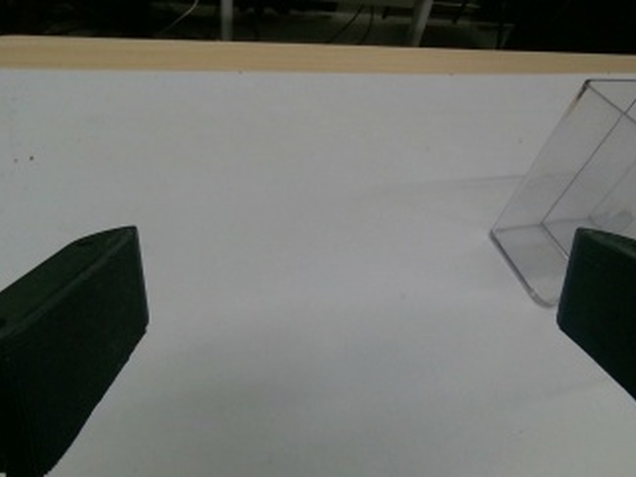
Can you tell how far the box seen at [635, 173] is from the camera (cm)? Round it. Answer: about 18 cm
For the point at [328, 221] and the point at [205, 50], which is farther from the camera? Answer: the point at [205, 50]
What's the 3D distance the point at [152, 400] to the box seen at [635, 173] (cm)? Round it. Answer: about 22 cm
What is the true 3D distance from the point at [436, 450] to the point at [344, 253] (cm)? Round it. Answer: about 11 cm
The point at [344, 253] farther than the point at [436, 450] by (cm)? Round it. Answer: about 7 cm
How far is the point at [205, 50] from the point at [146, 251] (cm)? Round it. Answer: about 26 cm
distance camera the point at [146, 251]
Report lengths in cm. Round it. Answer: about 22 cm
